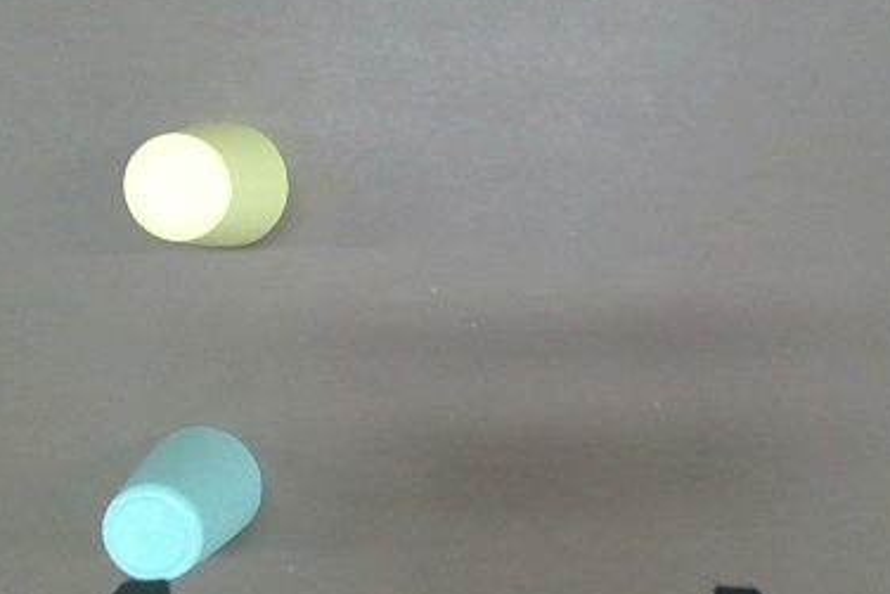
Q1. With a gradient filter shading the lower part of the frame, which of the light blue cup located at (200, 488) or the yellow cup located at (209, 185) receives heavier shading?
A1. The light blue cup.

Q2. To tow the light blue cup located at (200, 488) toward the nearer side edge of the picture, do you pull it right?
A2. No.

Q3. Reading the picture as a north-up map, is the yellow cup located at (209, 185) further south than the light blue cup located at (200, 488)?
A3. No.

